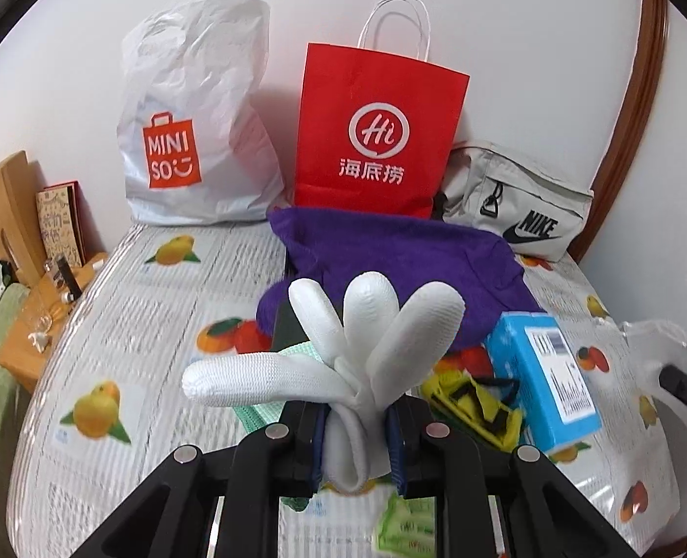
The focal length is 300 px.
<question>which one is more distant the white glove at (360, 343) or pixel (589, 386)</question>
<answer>Pixel (589, 386) is more distant.</answer>
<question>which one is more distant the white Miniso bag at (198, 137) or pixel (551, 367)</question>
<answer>The white Miniso bag at (198, 137) is more distant.</answer>
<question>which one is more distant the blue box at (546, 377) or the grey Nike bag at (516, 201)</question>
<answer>The grey Nike bag is more distant.</answer>
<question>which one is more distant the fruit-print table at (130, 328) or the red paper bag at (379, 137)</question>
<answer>The red paper bag is more distant.</answer>
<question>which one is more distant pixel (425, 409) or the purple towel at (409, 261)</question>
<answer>The purple towel at (409, 261) is more distant.</answer>
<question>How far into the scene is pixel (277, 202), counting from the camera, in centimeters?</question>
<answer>46.2 centimeters, roughly.</answer>
